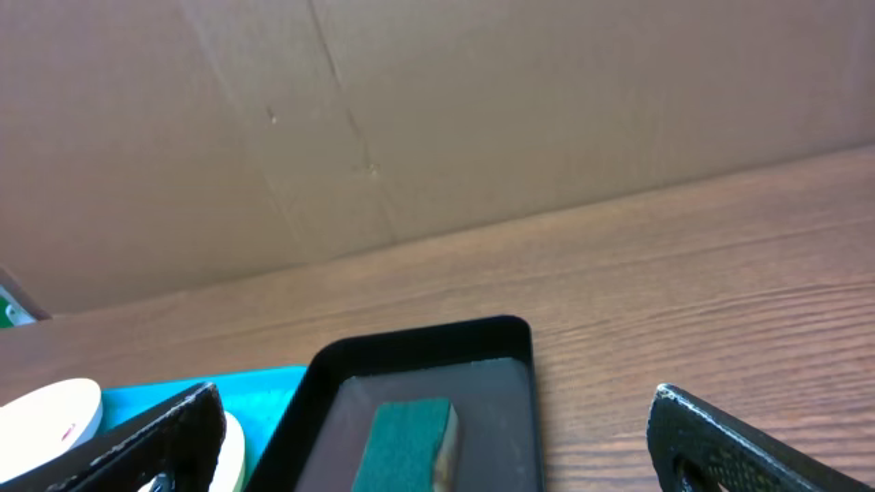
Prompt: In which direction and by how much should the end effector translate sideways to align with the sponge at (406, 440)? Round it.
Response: Taken left-right from the claw, the sponge at (406, 440) is located 2 cm left.

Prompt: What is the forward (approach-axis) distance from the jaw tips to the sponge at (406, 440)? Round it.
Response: To be level with the sponge at (406, 440), the gripper must still advance 14 cm.

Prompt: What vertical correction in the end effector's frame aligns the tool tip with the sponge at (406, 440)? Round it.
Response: The TCP, moving up or down in the gripper's frame to center on the sponge at (406, 440), needs to go 16 cm down.

